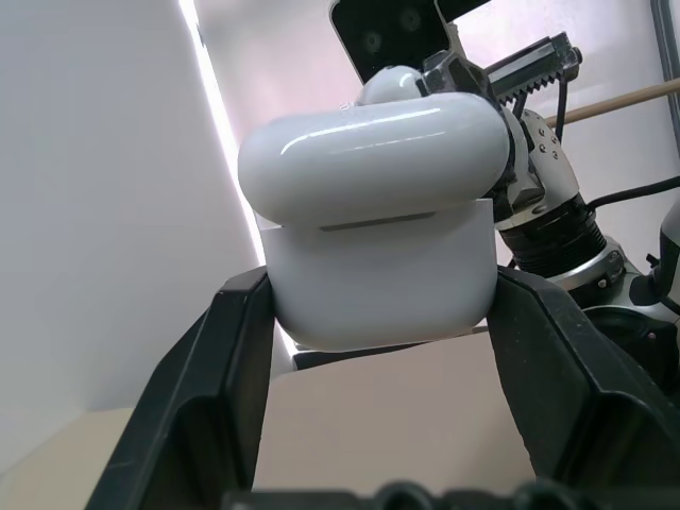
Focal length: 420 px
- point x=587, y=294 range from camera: 26.8 cm.
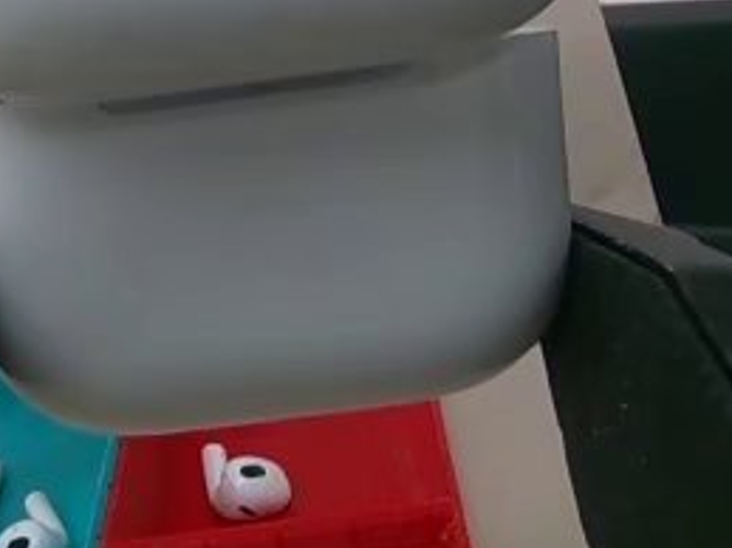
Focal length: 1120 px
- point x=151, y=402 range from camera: 9.0 cm.
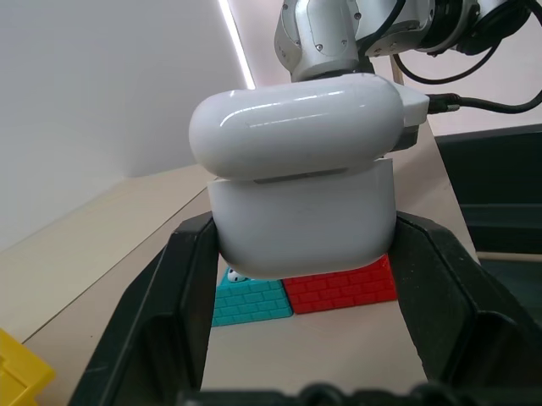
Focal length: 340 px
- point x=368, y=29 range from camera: 25.4 cm.
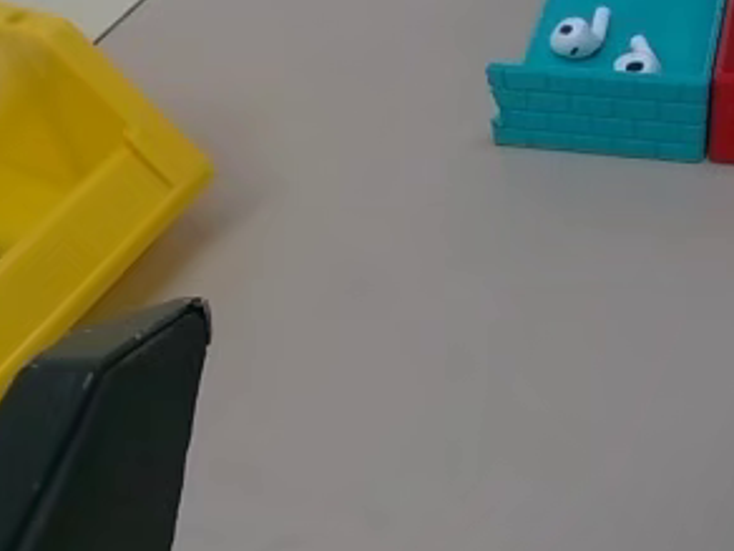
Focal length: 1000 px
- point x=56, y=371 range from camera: 7.8 cm.
